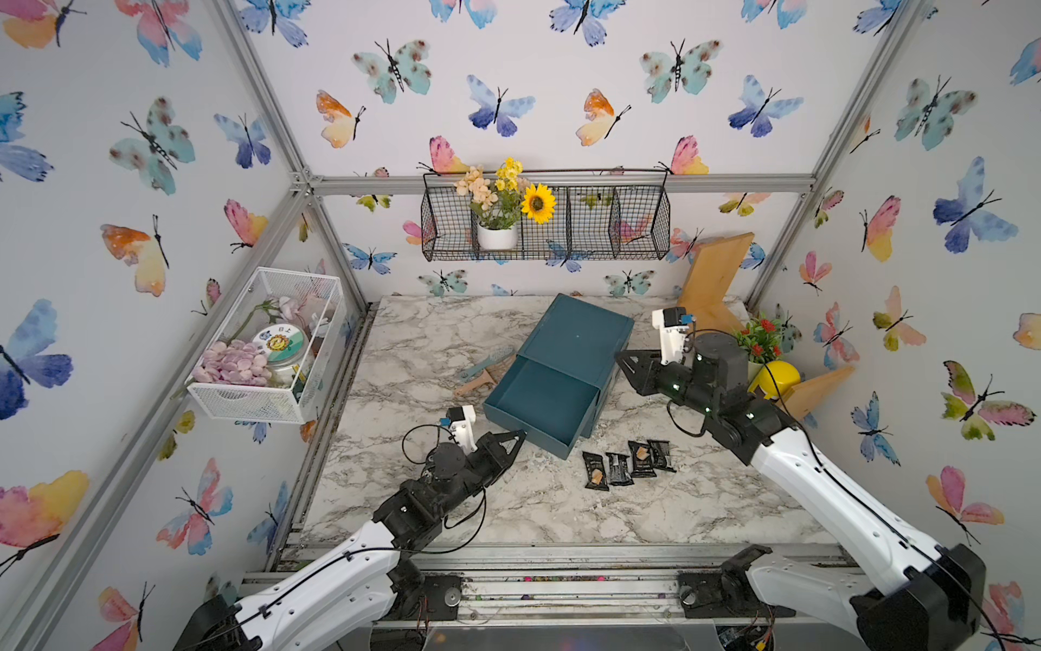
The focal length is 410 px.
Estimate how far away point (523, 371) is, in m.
0.883
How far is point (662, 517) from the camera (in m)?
0.849
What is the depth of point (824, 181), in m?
0.931
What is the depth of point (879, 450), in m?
0.802
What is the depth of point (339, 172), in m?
0.946
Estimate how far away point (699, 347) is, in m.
0.567
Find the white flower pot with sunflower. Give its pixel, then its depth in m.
(505, 196), 0.875 m
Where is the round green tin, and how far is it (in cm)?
(284, 344), 66.5 cm
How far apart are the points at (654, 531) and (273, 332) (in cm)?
80.0
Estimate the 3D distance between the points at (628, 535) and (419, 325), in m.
0.774
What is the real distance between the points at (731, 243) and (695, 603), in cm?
75.3
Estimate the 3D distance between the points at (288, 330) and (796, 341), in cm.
115.8
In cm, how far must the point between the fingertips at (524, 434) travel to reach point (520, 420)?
4.1
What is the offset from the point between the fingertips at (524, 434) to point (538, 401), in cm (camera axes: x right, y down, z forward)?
2.8, -5.7, 4.1
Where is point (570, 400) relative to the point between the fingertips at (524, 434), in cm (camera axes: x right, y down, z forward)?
8.9, -5.9, 3.3
